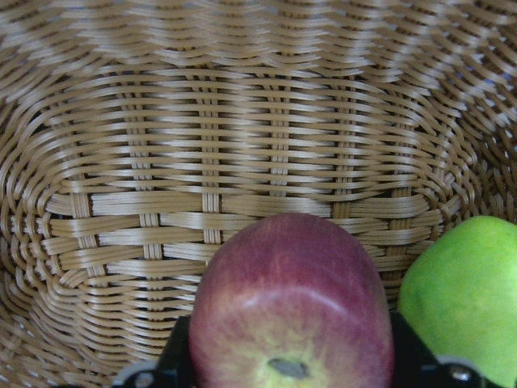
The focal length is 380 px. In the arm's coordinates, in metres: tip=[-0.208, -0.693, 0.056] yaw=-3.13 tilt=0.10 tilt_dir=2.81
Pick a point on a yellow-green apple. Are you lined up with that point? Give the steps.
Yellow-green apple: pixel (458, 290)
Spot straight below the gripper: (287, 329)
Offset right in the image ≈ 0.063 m
Offset up in the image ≈ 0.021 m
Image right, in the arm's axes = (cos(yaw), sin(yaw)) = (cos(-3.13), sin(-3.13)) = (-1.000, -0.012)
Image up, in the arm's axes = (-sin(yaw), cos(yaw)) = (0.012, -1.000)
Move = offset right * image right + offset up * image up = 0.063 * (-1.000, -0.012) + 0.021 * (0.012, -1.000) = (-0.063, -0.022) m
New position = tip + move = (-0.208, -0.693) + (-0.063, -0.022) = (-0.271, -0.715) m
Length of the move = sqrt((-0.063)^2 + (-0.022)^2) = 0.067 m
Lined up (within 0.02 m)? 0.067 >= 0.02, so no
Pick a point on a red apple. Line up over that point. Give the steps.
Red apple: pixel (289, 313)
Spot straight below the gripper: (287, 329)
Offset right in the image ≈ -0.006 m
Offset up in the image ≈ 0.026 m
Image right, in the arm's axes = (cos(yaw), sin(yaw)) = (cos(-3.13), sin(-3.13)) = (-1.000, -0.012)
Image up, in the arm's axes = (-sin(yaw), cos(yaw)) = (0.012, -1.000)
Move = offset right * image right + offset up * image up = -0.006 * (-1.000, -0.012) + 0.026 * (0.012, -1.000) = (0.006, -0.026) m
New position = tip + move = (-0.208, -0.693) + (0.006, -0.026) = (-0.202, -0.719) m
Length of the move = sqrt(0.006^2 + (-0.026)^2) = 0.027 m
Lined up before the move (within 0.02 m)? 0.027 >= 0.02, so no
